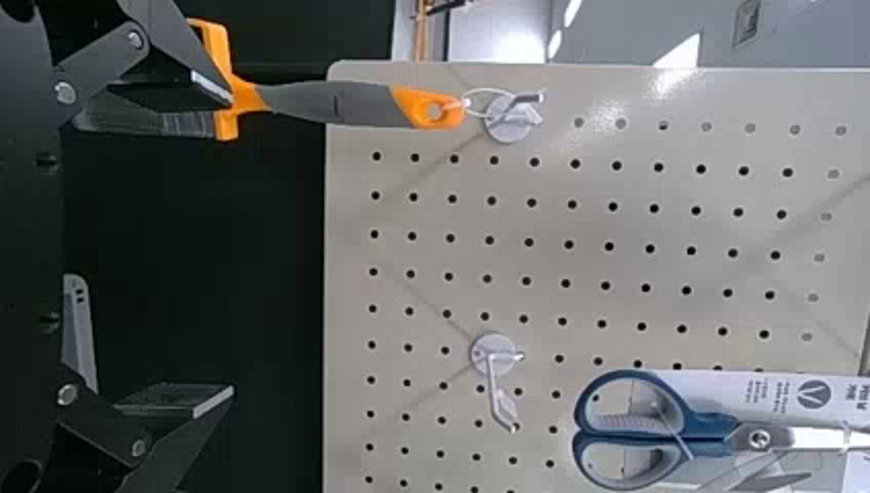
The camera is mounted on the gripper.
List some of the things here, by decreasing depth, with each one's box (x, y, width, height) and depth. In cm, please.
1. white hook: [470, 333, 55, 100]; 33.5 cm
2. beige pegboard: [324, 64, 546, 429]; 31.8 cm
3. white hook: [462, 88, 84, 56]; 31.5 cm

